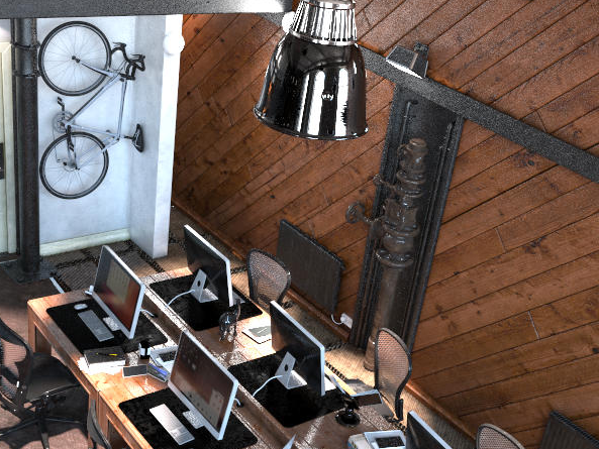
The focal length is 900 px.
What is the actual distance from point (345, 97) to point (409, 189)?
4.52 m

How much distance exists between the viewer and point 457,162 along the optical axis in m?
7.46

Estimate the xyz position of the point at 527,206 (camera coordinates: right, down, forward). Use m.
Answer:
(1.79, -0.15, 6.94)

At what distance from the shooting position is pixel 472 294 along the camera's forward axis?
24.9 ft

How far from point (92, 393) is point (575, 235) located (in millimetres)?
3819

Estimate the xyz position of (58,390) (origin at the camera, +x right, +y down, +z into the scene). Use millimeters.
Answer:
(-1839, 1279, 6981)

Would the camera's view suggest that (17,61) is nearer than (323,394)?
No

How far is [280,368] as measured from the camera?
7010mm

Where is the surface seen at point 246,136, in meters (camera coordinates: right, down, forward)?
(-0.56, -0.95, 9.87)

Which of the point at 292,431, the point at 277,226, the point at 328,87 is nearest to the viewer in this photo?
the point at 328,87

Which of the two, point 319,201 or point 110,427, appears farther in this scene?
point 319,201

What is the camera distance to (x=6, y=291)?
29.8 feet

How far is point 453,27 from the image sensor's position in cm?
725

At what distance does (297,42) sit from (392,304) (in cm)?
529

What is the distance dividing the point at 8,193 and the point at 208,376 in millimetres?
4155

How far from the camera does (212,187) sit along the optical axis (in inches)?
418

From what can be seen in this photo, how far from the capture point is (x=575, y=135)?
648cm

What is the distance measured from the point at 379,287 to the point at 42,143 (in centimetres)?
367

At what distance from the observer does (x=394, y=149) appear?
26.5 feet

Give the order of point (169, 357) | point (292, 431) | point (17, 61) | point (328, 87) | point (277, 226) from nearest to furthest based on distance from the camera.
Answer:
point (328, 87) → point (292, 431) → point (169, 357) → point (17, 61) → point (277, 226)

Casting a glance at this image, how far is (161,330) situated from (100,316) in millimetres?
519

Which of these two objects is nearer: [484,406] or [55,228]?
[484,406]

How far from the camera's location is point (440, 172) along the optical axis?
766 cm
